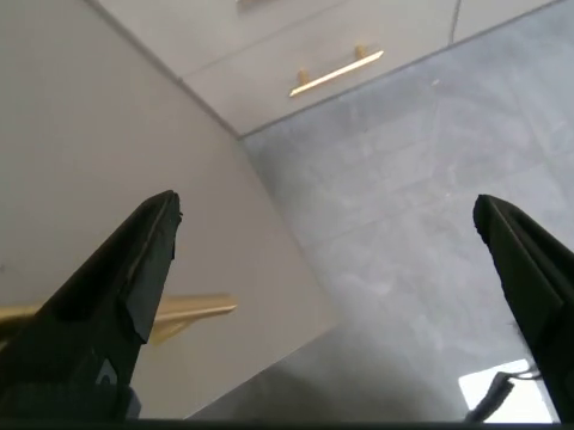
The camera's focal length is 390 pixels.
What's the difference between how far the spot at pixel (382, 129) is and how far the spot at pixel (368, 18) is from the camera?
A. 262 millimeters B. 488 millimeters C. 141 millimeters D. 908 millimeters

A

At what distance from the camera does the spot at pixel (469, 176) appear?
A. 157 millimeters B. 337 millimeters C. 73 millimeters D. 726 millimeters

D

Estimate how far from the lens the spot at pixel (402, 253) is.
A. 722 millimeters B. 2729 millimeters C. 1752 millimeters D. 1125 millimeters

A

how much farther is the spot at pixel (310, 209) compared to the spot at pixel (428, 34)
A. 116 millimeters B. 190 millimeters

B

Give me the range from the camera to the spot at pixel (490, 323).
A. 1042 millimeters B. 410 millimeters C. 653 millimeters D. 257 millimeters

C

